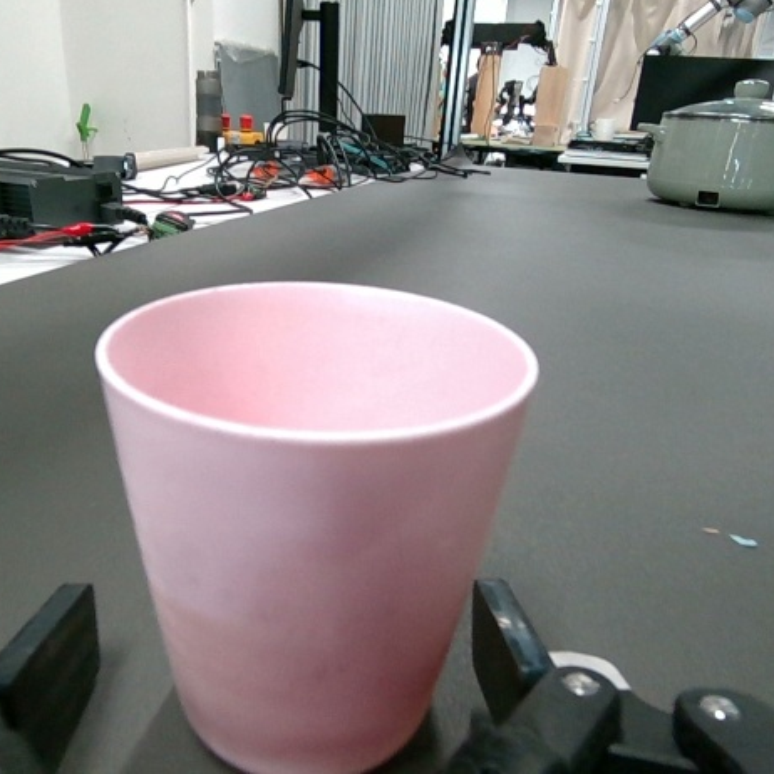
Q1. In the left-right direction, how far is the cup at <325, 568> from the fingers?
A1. right 1.0 cm

